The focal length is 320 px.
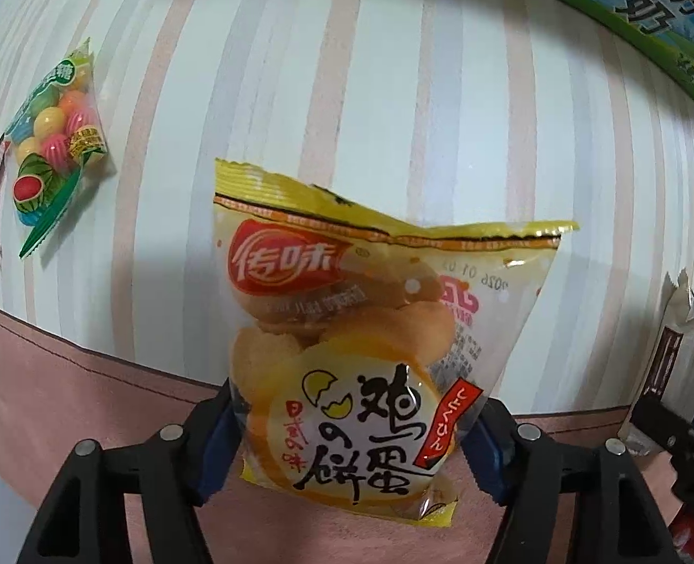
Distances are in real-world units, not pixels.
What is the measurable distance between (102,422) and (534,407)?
0.22 meters

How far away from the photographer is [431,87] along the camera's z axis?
105 millimetres

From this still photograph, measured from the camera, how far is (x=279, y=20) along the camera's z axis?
99mm

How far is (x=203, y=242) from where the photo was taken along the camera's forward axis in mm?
115

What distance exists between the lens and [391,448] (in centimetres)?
7.4

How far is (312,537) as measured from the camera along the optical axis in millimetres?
139

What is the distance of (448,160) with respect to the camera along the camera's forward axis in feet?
0.36

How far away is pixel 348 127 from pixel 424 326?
0.08 m

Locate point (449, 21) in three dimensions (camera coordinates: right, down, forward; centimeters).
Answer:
(4.4, -11.1, 9.9)

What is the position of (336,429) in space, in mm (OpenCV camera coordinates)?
(-3, 36, 74)

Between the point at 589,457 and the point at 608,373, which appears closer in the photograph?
the point at 589,457

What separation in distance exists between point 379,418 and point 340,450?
0.01 m

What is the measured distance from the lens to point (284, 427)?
77 mm

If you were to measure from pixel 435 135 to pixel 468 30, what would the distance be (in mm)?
57

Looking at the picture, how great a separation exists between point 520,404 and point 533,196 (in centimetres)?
9.2

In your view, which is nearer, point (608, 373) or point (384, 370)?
point (384, 370)

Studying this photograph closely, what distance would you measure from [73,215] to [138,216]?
0.04 meters

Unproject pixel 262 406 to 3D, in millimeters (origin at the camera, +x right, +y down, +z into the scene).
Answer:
(-22, 32, 77)

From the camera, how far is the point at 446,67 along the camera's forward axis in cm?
10.3

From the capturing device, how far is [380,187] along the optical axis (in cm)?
11.1

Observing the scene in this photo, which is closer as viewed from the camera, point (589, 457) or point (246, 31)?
point (589, 457)
